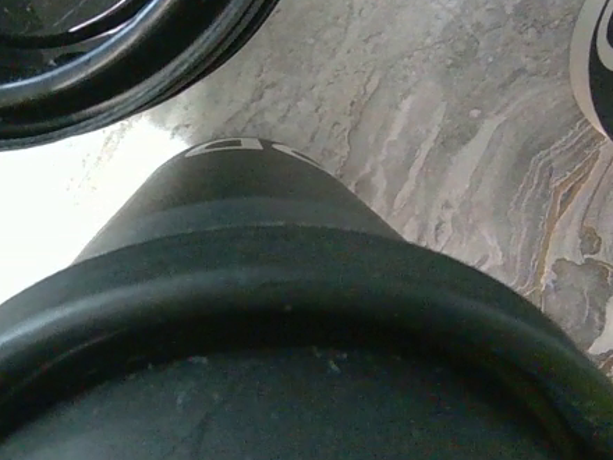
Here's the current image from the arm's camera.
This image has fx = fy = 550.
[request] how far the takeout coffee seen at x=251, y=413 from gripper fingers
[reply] I'd put it at 1.9 in.
